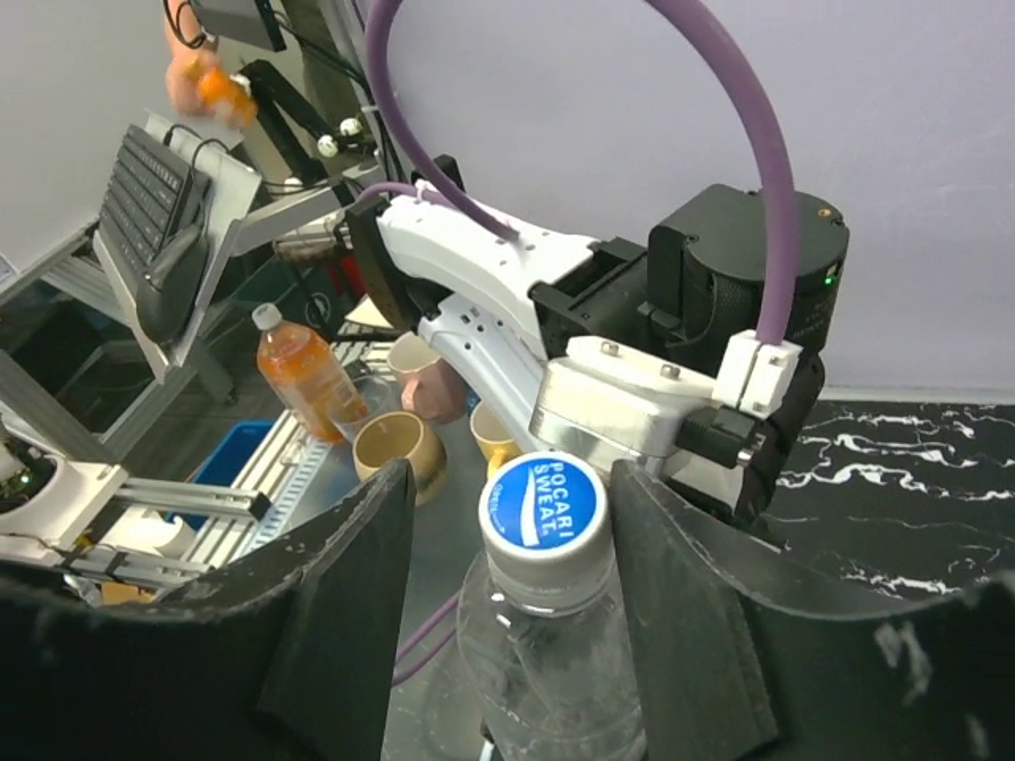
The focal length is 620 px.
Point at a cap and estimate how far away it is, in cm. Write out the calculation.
Position in the image: (544, 523)
Endpoints: (535, 454), (558, 613)
Span in pixels = √((558 - 535)² + (613 - 454)²) = 161 px
Physical span ≈ 3.6 cm
Distance from the camera = focal length × physical span / span in pixels = 620 × 3.6 / 161 = 13.9 cm
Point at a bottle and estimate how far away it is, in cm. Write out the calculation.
Position in the image: (297, 363)
Endpoints: (257, 307), (340, 422)
Span in pixels = √((340 - 257)² + (422 - 307)²) = 142 px
Physical span ≈ 17.6 cm
Distance from the camera = focal length × physical span / span in pixels = 620 × 17.6 / 142 = 76.8 cm
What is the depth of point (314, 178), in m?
1.297
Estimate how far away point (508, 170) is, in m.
0.687
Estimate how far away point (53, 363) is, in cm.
227.2
